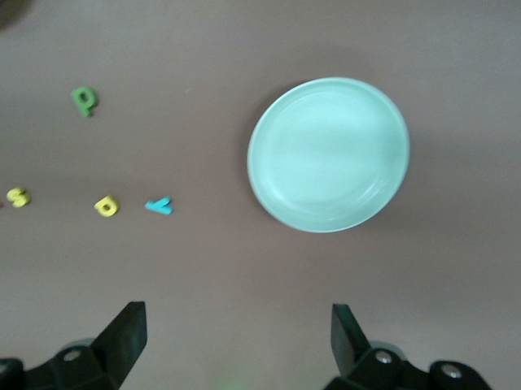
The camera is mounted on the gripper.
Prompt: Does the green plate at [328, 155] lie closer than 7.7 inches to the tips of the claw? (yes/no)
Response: No.

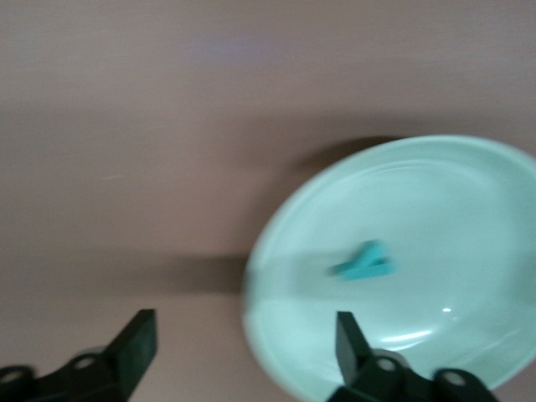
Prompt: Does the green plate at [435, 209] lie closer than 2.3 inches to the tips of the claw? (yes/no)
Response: No.

